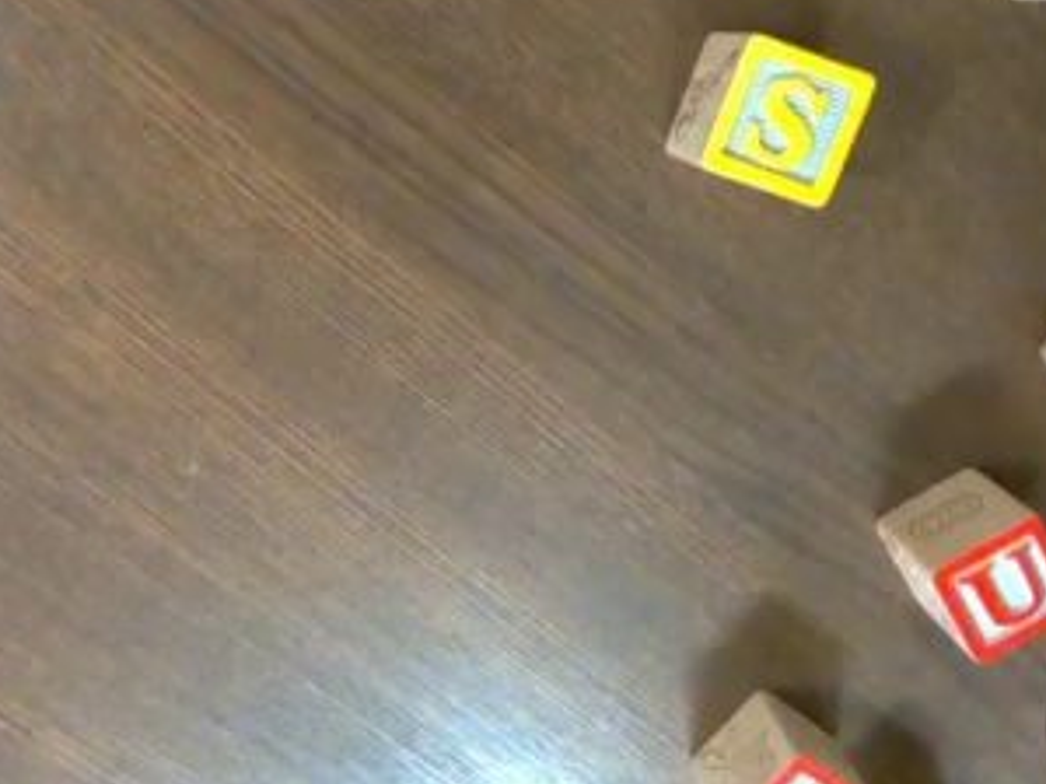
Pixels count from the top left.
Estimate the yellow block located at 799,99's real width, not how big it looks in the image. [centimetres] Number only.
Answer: 2.9
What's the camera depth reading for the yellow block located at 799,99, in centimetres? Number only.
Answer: 24.2
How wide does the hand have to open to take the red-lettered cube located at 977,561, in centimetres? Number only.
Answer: 3.4
